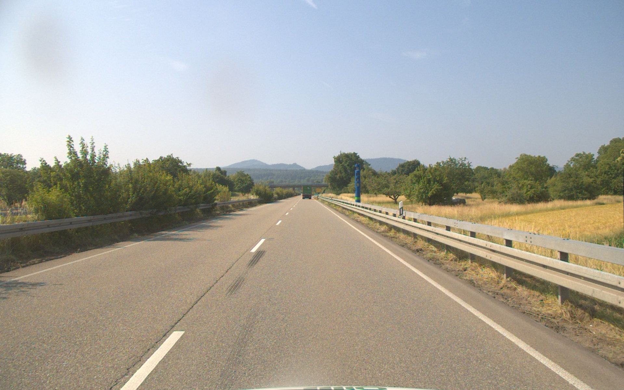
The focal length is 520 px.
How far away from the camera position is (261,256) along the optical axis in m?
12.7

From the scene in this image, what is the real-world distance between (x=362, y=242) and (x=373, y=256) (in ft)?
12.5

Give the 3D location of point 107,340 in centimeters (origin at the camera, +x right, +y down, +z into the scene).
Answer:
(-217, 147, 544)

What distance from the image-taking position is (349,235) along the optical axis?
1943cm

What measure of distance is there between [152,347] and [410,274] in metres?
6.12

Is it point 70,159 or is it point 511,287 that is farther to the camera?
point 70,159

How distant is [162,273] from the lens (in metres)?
9.99

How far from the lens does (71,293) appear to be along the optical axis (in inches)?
310

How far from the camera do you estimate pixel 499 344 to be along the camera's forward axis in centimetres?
540

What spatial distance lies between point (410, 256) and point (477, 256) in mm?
2144

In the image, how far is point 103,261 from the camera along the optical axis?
1146 centimetres

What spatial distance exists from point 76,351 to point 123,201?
45.5 feet

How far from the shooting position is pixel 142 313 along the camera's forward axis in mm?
6621

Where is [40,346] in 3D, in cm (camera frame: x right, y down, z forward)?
(-275, 147, 522)

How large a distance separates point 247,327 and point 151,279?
3.89 metres

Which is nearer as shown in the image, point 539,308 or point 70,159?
point 539,308

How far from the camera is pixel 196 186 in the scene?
30942 mm

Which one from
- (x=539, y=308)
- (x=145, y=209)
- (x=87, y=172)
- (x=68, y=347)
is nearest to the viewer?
(x=68, y=347)

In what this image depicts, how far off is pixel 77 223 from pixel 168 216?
34.4ft

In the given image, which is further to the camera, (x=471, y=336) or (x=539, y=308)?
(x=539, y=308)

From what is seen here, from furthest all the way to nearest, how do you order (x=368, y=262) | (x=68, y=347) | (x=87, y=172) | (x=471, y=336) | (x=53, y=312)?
(x=87, y=172) > (x=368, y=262) > (x=53, y=312) > (x=471, y=336) > (x=68, y=347)

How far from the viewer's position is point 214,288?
8.39 m

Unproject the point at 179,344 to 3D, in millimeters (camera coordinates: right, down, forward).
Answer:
(-1399, 1489, 5356)
